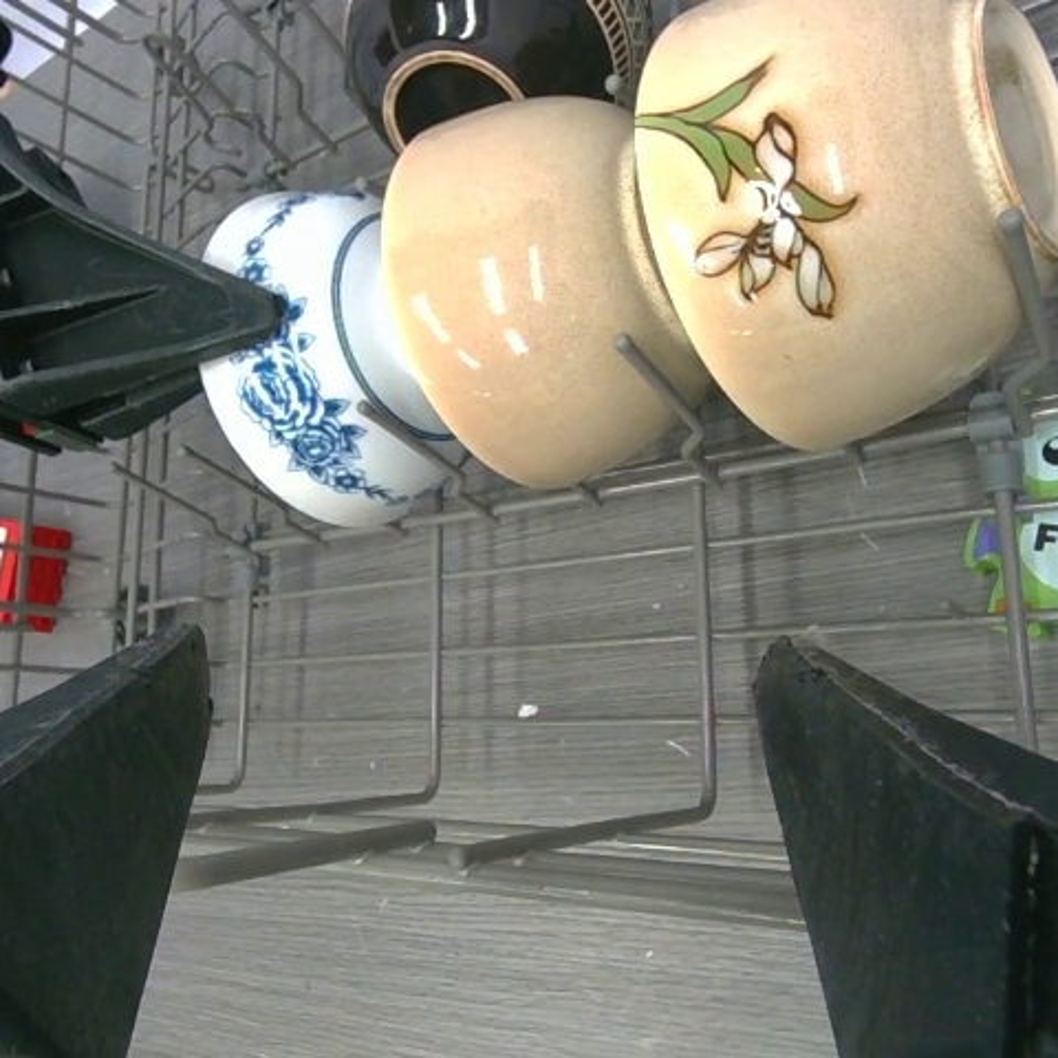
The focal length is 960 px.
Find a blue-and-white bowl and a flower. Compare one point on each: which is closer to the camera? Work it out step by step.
Blue-and-white bowl: pixel (300, 241), depth ≈ 30.0 cm
Flower: pixel (761, 247), depth ≈ 19.8 cm
Compare the depths: 19.8 < 30.0
Closer to the camera: flower
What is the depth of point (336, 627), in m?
0.438
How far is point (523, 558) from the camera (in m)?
0.383
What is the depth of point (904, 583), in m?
0.296
